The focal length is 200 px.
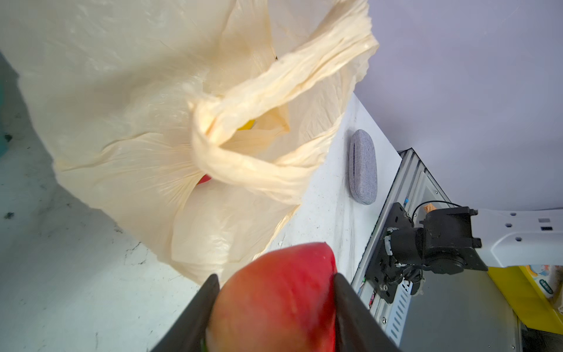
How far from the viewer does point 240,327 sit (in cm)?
6.6

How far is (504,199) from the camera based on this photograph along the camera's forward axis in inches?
20.79

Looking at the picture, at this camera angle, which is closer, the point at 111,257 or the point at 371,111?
the point at 111,257

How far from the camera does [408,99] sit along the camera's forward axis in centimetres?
52.3

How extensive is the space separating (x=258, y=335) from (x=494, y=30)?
60.7cm

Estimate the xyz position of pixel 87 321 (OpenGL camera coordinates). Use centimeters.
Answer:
(-17.6, -12.9, -18.3)

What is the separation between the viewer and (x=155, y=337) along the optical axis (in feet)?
0.666

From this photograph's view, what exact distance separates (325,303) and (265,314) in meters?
0.024

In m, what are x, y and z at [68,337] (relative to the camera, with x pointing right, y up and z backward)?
(-0.185, -0.137, -0.175)

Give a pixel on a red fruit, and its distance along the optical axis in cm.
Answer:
(274, 304), 6.9 cm

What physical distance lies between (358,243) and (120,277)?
36.6 cm

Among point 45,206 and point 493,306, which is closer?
point 45,206

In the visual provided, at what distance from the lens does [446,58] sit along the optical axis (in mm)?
435

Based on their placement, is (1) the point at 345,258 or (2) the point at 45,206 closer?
(2) the point at 45,206

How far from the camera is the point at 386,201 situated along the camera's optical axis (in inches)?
18.48

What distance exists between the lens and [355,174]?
0.401m

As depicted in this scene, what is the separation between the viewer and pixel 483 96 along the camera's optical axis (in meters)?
0.436

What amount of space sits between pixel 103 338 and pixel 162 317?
4.9cm

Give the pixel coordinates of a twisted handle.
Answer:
[274, 88]
